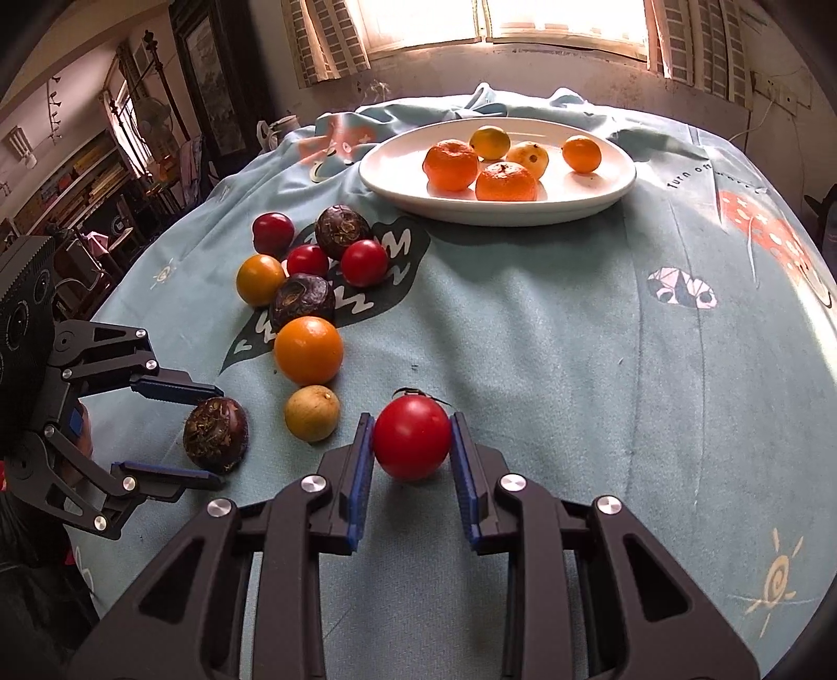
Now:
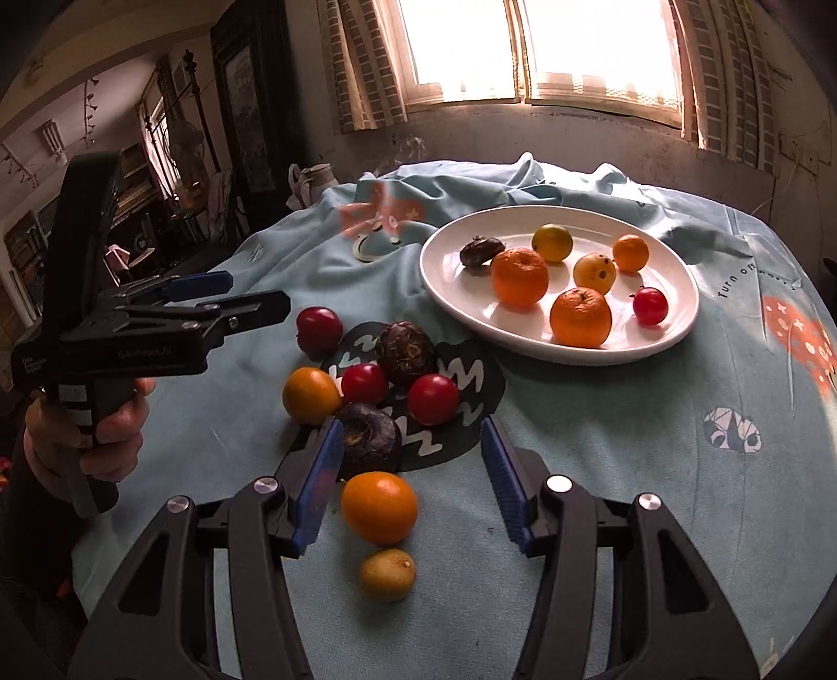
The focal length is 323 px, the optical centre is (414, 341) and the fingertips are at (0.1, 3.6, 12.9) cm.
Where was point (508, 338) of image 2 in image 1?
[432, 202]
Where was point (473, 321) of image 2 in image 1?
[401, 195]
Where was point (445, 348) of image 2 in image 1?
[381, 227]
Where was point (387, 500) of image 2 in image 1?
[312, 337]
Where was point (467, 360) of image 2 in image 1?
[398, 232]
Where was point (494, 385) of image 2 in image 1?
[419, 244]
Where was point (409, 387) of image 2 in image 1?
[342, 255]
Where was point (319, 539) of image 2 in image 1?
[258, 395]
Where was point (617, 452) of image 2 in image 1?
[546, 295]
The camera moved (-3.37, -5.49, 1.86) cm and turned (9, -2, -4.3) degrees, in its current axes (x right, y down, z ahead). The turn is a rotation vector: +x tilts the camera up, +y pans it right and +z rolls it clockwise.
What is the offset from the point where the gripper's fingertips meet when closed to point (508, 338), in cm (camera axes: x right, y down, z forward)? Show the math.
Match in image 1: (432, 202)
Lens distortion: too large to triangulate
Estimated depth ≈ 18.2 cm
Right of the camera ≈ 5.5 cm
Down from the camera ≈ -0.2 cm
From the fingertips = (right, down, depth) - fingertips = (5.5, -0.2, 18.2) - (0.1, 3.6, 12.9) = (5.4, -3.8, 5.3) cm
Would the fingertips close on that exact spot? no
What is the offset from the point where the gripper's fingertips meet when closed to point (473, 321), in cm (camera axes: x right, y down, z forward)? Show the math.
Match in image 1: (401, 195)
Lens distortion: too large to triangulate
Estimated depth ≈ 19.6 cm
Right of the camera = (x - centre x) * depth / focal length = (473 - 414) * 19.6 / 323 = 3.6 cm
Down from the camera = (y - centre y) * depth / focal length = (321 - 341) * 19.6 / 323 = -1.2 cm
From the fingertips = (right, down, depth) - fingertips = (3.6, -1.2, 19.6) - (0.1, 3.6, 12.9) = (3.5, -4.8, 6.7) cm
Would the fingertips close on that exact spot? no
